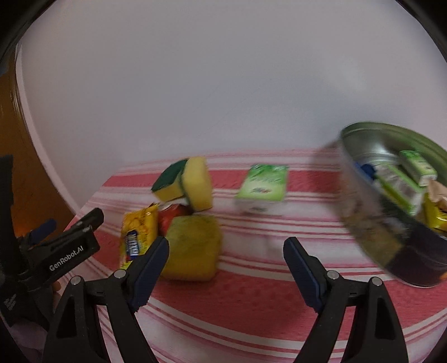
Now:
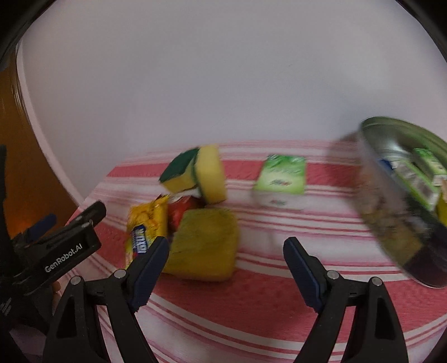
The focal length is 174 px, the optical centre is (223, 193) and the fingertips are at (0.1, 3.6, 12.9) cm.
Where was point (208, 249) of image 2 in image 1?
[192, 252]
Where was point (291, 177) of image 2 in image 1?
[271, 185]
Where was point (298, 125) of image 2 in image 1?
[282, 134]
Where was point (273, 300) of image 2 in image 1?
[252, 299]
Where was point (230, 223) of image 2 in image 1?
[213, 228]
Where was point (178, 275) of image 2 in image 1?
[165, 275]
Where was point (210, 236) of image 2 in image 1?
[194, 240]
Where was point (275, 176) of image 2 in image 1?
[256, 185]
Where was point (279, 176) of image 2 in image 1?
[260, 184]
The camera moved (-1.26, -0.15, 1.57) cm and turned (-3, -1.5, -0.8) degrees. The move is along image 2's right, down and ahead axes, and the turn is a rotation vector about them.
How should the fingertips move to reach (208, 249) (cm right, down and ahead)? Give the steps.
Match in image 1: (192, 252)
Lens distortion: too large to triangulate
Estimated depth ≈ 13.6 cm
Right of the camera ≈ -1.2 cm
Down from the camera ≈ 4.6 cm
Offset = (right, down, depth) - fingertips = (-1.2, 4.6, 13.6) - (0.1, 3.6, 12.9) = (-1.3, 1.0, 0.7) cm
Between the fingers? maybe
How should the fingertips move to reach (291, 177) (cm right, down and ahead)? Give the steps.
Match in image 1: (271, 185)
Lens distortion: too large to triangulate
Estimated depth ≈ 17.3 cm
Right of the camera ≈ 7.3 cm
Down from the camera ≈ -1.7 cm
Offset = (right, down, depth) - fingertips = (7.3, -1.7, 17.3) - (0.1, 3.6, 12.9) = (7.2, -5.3, 4.4) cm
Between the fingers? no
